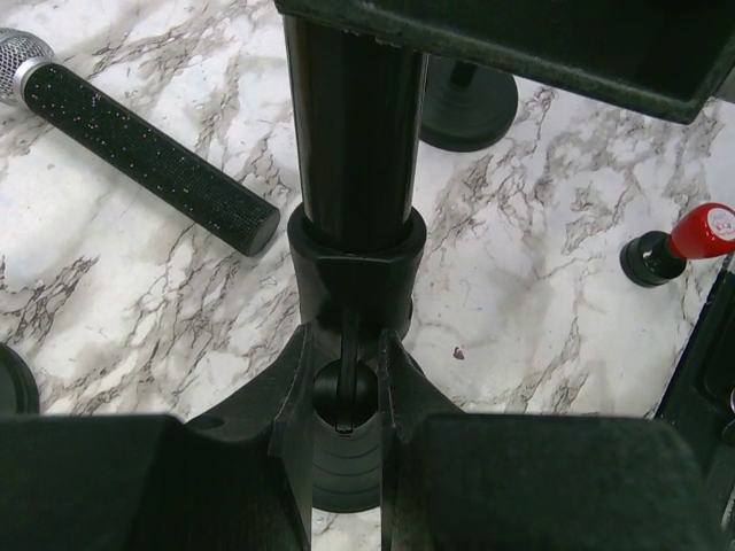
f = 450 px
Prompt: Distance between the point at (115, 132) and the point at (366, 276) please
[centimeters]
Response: 25.7 cm

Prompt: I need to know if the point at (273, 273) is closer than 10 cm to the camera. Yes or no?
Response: No

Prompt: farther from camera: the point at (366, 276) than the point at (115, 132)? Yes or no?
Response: No

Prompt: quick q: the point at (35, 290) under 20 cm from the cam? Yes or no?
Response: No

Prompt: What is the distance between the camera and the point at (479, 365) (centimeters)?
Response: 31.4 cm

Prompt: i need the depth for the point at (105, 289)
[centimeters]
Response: 29.7 cm

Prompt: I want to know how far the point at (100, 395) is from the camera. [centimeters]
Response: 27.6 cm

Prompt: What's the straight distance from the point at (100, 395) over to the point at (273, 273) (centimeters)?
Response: 13.1 cm

